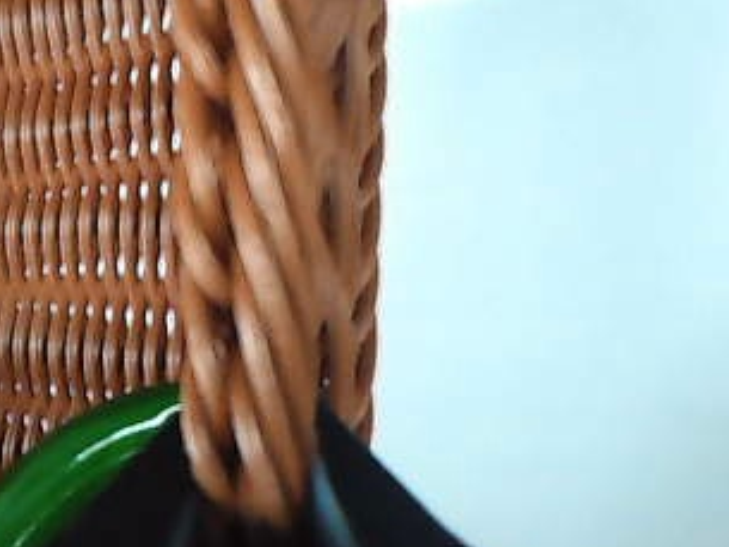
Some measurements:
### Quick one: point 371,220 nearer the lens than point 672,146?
Yes.

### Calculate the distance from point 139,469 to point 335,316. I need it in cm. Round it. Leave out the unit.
3

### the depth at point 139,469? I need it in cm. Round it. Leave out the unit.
11

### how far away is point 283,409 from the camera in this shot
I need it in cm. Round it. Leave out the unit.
11

